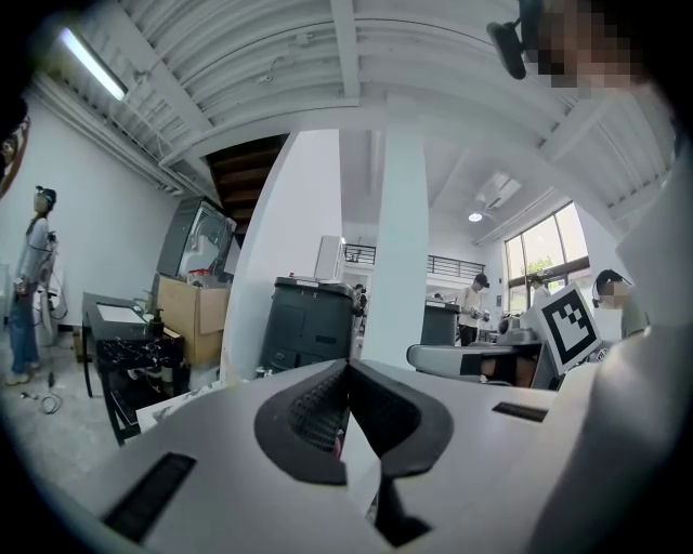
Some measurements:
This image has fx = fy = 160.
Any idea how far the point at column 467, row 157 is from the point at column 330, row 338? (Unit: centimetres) 534.9 centimetres
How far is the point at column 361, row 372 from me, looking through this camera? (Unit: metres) 0.092 metres
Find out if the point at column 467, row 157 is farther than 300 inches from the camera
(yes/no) no
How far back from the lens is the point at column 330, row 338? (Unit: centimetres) 89.8 centimetres
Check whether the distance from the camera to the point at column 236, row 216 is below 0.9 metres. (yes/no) no
